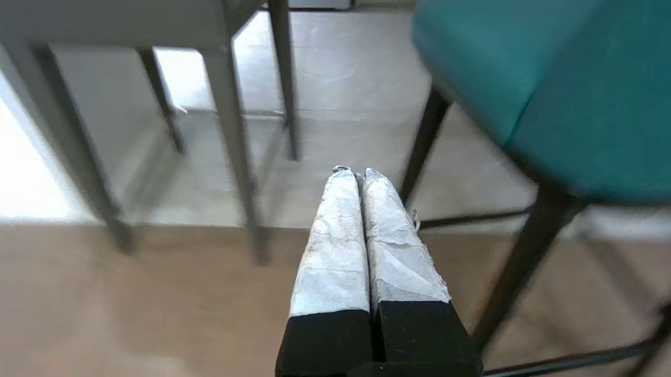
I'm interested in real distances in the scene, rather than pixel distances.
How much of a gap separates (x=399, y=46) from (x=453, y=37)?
1.550 meters

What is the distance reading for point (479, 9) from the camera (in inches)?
18.35

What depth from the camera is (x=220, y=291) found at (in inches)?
33.86

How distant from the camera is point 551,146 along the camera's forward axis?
32.5cm

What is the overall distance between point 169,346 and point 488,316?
2.049 feet

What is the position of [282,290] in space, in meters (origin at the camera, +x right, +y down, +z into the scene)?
(-0.121, 0.235, 0.871)

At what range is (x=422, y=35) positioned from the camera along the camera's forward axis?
50.6cm

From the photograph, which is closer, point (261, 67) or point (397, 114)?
point (397, 114)

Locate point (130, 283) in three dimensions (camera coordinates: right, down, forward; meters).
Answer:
(-0.478, 0.222, 0.865)

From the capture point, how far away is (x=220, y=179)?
1.144m

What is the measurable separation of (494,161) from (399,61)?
75.8 cm

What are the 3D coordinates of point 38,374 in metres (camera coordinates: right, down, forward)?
(-0.583, 0.366, 0.714)

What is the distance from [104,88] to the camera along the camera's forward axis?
106.1cm

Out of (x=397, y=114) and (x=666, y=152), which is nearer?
(x=666, y=152)

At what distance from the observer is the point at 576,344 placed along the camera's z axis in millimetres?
787

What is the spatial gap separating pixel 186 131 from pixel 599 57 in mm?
1271

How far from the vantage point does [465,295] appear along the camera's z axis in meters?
0.872

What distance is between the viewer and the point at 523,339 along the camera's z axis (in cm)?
79.5

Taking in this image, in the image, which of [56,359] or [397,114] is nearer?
[56,359]

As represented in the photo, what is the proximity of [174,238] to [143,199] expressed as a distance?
0.188 metres

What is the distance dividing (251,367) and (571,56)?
0.724 metres

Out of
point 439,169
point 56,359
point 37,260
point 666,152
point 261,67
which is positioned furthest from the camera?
point 261,67

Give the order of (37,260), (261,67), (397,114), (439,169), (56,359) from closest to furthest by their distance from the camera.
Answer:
(56,359)
(37,260)
(439,169)
(397,114)
(261,67)
